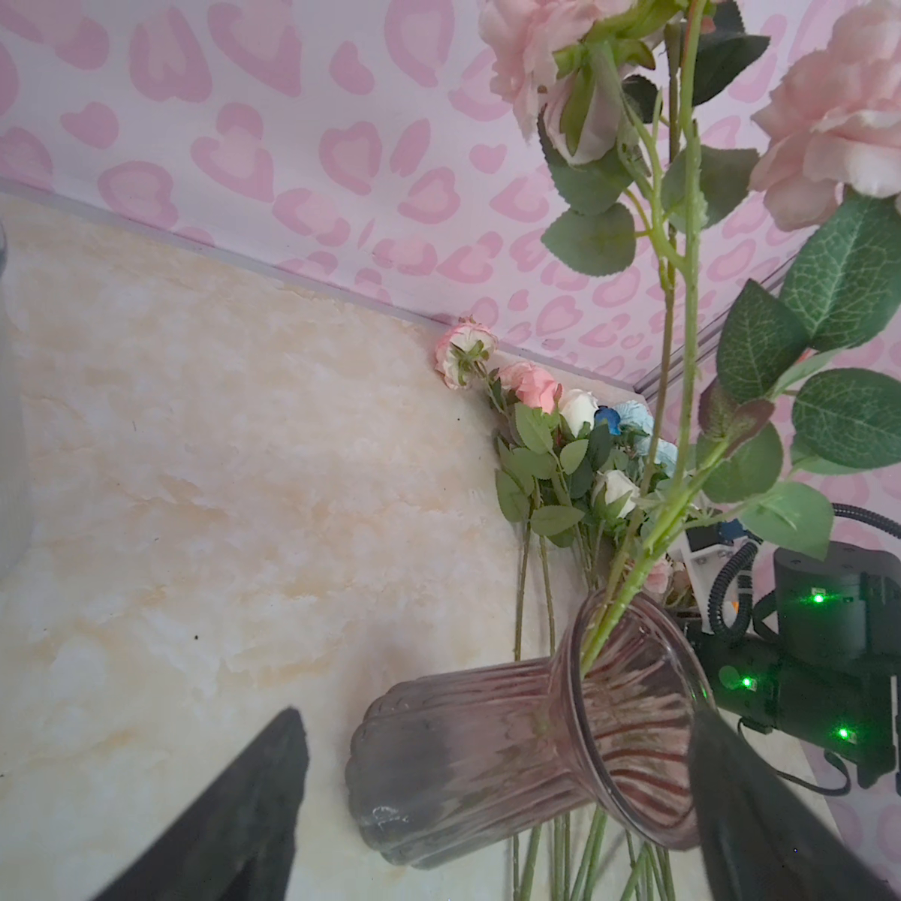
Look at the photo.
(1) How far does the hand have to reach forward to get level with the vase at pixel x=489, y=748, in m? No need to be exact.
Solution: 0.10
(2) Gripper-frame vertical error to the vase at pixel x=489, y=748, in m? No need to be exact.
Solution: 0.15 down
